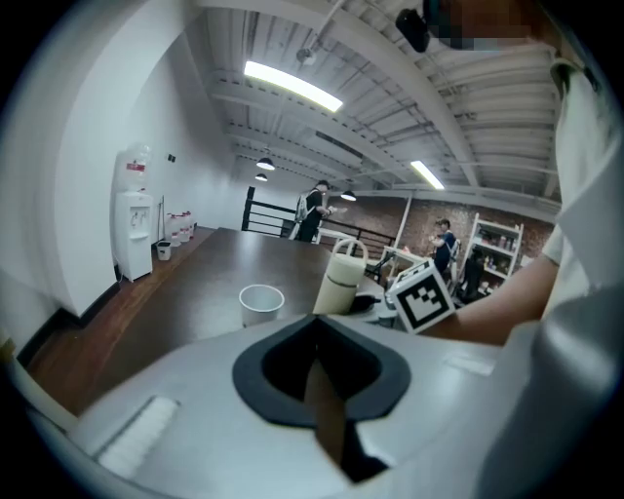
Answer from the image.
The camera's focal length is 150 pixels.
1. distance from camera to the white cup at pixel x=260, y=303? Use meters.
Around 0.27 m.
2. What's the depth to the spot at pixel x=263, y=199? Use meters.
Around 5.36 m.
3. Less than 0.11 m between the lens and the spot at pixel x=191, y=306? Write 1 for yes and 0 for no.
0
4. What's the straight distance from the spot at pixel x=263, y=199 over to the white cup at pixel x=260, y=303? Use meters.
Around 5.70 m.
